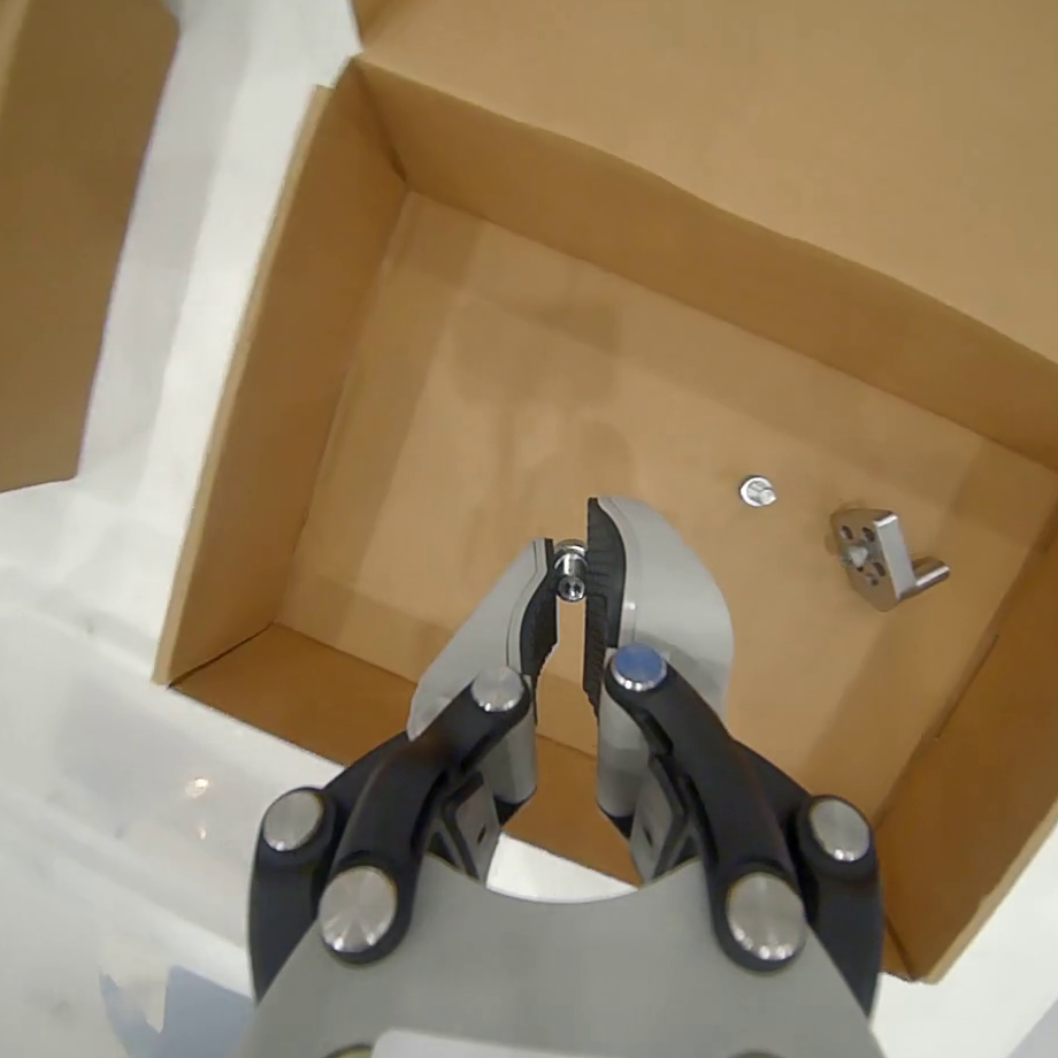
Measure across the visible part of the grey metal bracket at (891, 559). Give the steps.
Actual span ≈ 3.9 cm
Edge pixels: (864, 508), (911, 597)
Apparent span = sqrt((911 - 864)^2 + (597 - 508)^2) = 101 px
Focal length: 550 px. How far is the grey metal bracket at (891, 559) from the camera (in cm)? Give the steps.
Distance from the camera = focal length * actual span / apparent span = 550 * 3.9 / 101 = 21.2 cm
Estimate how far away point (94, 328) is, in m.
0.224
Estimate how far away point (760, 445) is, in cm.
23.2
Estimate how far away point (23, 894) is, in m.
0.293
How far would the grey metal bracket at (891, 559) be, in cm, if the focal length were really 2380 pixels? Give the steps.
Distance from the camera = focal length * actual span / apparent span = 2380 * 3.9 / 101 = 91.9 cm
